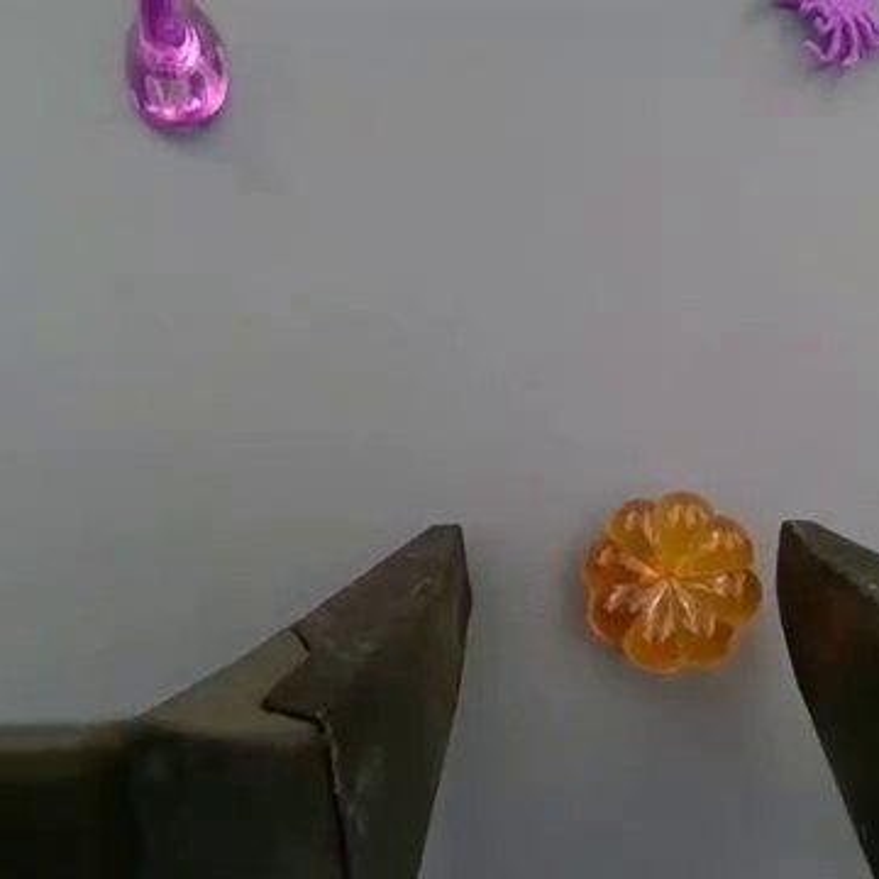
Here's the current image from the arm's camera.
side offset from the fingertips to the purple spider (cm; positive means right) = 4.6
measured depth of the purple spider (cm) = 14.5
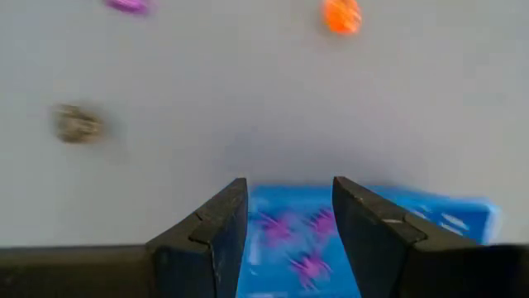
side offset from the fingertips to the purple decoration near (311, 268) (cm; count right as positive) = 2.6
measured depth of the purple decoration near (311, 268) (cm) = 20.4
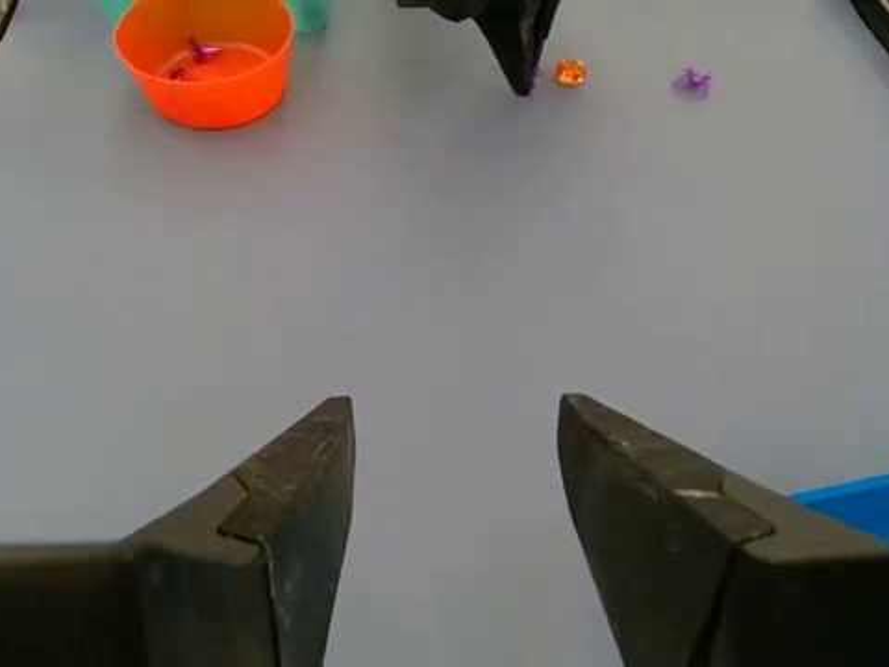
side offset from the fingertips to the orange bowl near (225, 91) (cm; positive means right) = -11.9
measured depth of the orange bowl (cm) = 38.0
